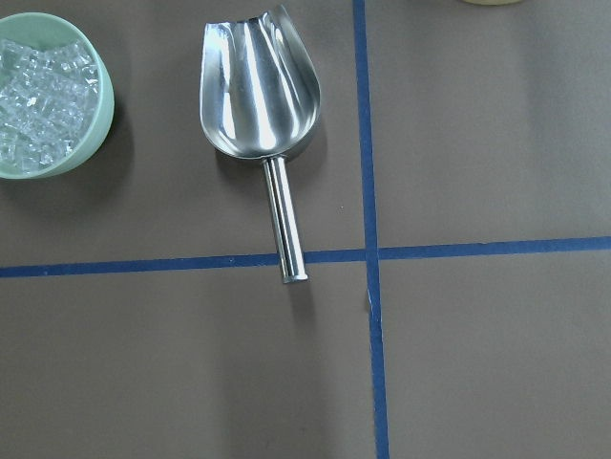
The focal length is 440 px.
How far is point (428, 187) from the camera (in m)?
0.362
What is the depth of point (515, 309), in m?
0.347
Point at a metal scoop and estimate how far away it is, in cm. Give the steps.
Location: (260, 95)
Edges: (212, 144), (306, 144)
Size in pixels = 306 - 212 = 94 px
Real size ~ 7.3 cm
Depth = focal length * real size / size in pixels = 440 * 7.3 / 94 = 34.2 cm
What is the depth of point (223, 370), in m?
0.368
